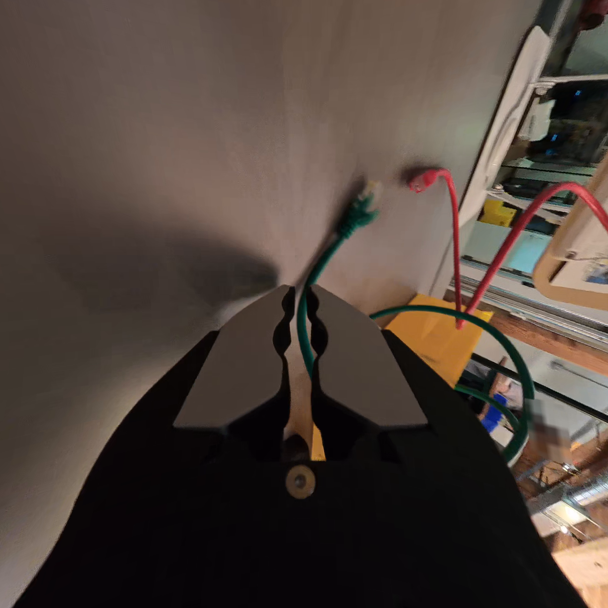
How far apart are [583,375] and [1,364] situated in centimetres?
604.0

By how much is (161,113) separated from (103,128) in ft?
0.053

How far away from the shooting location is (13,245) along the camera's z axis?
0.063 metres

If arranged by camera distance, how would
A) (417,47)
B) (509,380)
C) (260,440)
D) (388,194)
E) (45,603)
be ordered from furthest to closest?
(509,380)
(388,194)
(417,47)
(260,440)
(45,603)

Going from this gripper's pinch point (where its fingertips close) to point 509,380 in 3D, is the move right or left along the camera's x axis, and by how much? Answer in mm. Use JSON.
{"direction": "right", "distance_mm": 1997}

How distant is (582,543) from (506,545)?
669.4cm

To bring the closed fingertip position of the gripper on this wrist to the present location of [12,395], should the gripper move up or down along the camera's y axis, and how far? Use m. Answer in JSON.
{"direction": "down", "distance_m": 0.034}

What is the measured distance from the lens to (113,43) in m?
0.061

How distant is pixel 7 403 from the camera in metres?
0.075

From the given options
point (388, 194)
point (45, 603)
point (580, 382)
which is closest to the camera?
point (45, 603)

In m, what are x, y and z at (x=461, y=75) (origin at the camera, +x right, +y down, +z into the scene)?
(0.125, -0.181, 0.202)

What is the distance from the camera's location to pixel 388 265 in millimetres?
263

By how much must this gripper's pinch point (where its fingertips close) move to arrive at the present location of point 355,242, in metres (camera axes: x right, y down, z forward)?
(0.040, -0.039, 0.045)

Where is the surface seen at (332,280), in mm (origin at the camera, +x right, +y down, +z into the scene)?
(21, -18, 189)

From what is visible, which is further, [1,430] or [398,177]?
[398,177]

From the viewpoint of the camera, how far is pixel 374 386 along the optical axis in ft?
0.245

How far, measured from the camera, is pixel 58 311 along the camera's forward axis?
7.5 cm

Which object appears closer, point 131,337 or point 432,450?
point 432,450

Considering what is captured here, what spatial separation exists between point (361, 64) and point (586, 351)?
332.5 cm

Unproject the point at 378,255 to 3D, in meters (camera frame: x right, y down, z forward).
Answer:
(0.068, -0.044, 0.233)

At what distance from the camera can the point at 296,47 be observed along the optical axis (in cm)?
9.4

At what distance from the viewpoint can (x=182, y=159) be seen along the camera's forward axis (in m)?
0.083

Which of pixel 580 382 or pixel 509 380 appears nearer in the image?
pixel 509 380

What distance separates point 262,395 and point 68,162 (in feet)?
0.255

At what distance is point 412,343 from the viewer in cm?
32.6

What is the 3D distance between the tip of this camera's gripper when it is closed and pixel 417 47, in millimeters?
155

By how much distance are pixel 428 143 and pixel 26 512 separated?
314 millimetres
